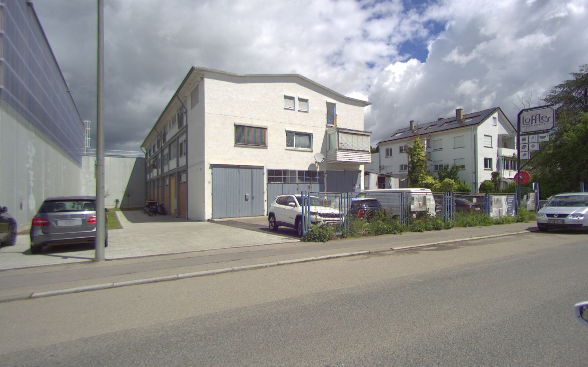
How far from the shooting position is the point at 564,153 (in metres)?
25.7

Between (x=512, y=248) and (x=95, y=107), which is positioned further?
(x=512, y=248)

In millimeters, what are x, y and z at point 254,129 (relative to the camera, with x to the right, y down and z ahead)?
(-2995, -3898, 21868)

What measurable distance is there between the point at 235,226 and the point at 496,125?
4122cm

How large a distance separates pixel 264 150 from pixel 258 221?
20.4 ft

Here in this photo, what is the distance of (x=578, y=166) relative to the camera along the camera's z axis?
25.8 meters

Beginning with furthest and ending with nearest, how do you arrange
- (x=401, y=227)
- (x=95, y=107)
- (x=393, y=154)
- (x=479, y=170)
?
1. (x=393, y=154)
2. (x=479, y=170)
3. (x=401, y=227)
4. (x=95, y=107)

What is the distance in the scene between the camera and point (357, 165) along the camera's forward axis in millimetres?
26631

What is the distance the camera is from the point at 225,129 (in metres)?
20.3

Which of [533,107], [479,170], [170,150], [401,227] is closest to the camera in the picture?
[401,227]

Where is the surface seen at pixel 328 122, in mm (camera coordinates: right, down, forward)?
(2640, -5020, 24932)

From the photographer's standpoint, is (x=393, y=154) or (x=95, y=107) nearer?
(x=95, y=107)

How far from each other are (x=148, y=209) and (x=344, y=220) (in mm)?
25791

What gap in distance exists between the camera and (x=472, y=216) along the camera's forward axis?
47.7 feet

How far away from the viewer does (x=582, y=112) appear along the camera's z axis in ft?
84.0

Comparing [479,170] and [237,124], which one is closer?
[237,124]

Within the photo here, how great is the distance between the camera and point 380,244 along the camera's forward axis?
876cm

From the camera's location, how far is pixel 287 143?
23.3 meters

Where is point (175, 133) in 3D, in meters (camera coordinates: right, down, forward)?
(-11.13, -4.65, 27.66)

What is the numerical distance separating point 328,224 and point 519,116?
15392 millimetres

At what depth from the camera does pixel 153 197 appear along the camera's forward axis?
4279cm

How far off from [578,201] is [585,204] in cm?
25

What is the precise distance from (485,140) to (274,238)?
39.1 meters
